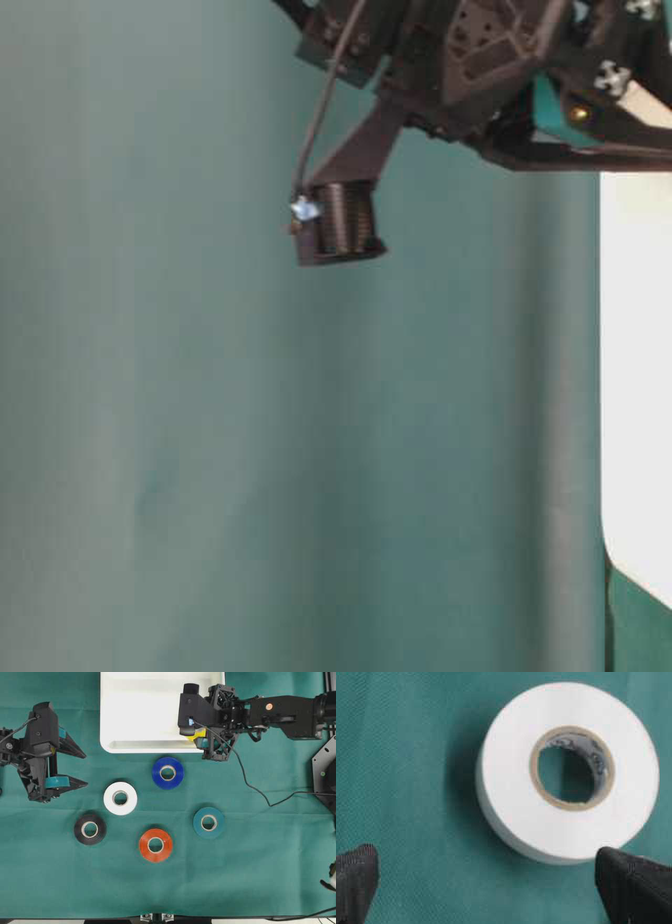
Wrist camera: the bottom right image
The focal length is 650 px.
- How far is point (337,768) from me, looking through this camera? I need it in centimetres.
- It's about 26.7 centimetres away.
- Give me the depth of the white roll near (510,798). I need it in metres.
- That's 0.263 metres.
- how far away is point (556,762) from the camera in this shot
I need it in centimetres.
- That's 29.0 centimetres.
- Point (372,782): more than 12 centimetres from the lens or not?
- Yes.
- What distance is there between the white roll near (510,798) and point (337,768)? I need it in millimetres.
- 72 millimetres
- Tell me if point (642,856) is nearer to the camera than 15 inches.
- Yes.
